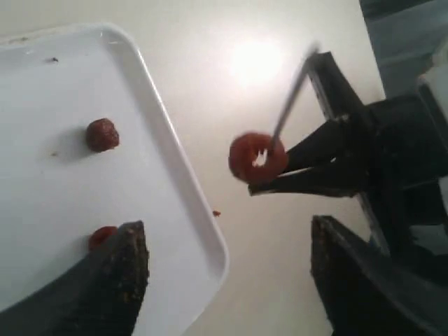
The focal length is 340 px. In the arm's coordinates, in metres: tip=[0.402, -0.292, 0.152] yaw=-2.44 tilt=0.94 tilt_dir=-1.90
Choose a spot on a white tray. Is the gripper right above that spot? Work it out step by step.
White tray: at (63, 192)
Where the gripper would land: (32, 212)
Gap right in the picture ≈ 0.020 m
Gap up in the picture ≈ 0.013 m
Picture right, in the arm's axes = (cos(yaw), sin(yaw)) = (cos(-2.44), sin(-2.44)) = (-0.764, -0.645)
Picture up, in the arm's axes = (-sin(yaw), cos(yaw)) = (0.645, -0.764)
Move = gap right × picture right + gap up × picture up = 0.020 × (-0.764, -0.645) + 0.013 × (0.645, -0.764) = (-0.007, -0.023) m
Goal = tip + move = (0.402, -0.292) + (-0.007, -0.023) = (0.395, -0.315) m
Length of the move = √((-0.007)² + (-0.023)²) = 0.024 m
Lined up (within 0.02 m)? 0.024 ≥ 0.02, so no
